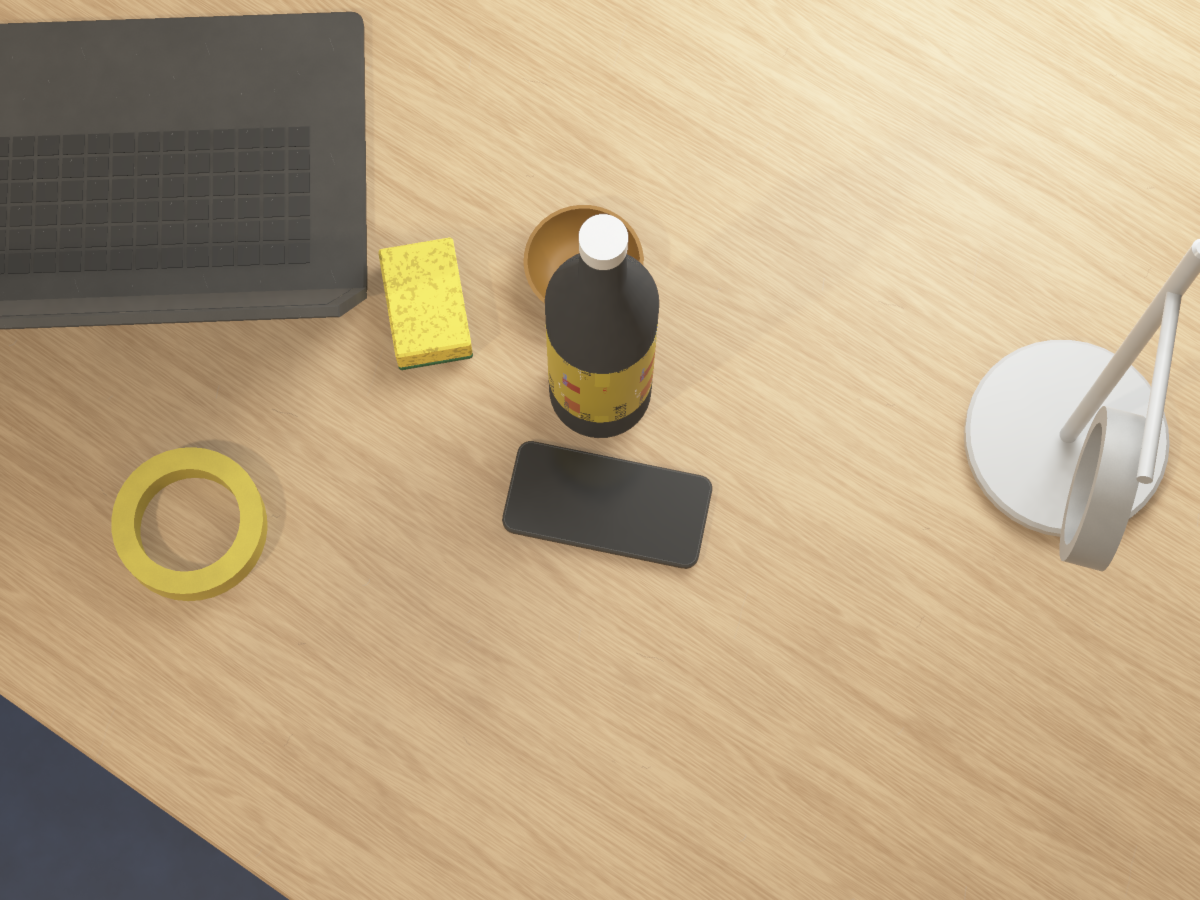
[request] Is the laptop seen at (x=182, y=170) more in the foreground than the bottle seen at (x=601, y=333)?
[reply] No.
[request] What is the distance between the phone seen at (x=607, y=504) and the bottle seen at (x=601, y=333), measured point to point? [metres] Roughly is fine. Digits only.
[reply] 0.2
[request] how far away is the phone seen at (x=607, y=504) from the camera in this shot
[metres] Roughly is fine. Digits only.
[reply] 1.6
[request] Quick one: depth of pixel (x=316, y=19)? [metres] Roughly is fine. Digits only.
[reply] 1.7
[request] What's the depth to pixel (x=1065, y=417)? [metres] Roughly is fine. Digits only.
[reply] 1.6
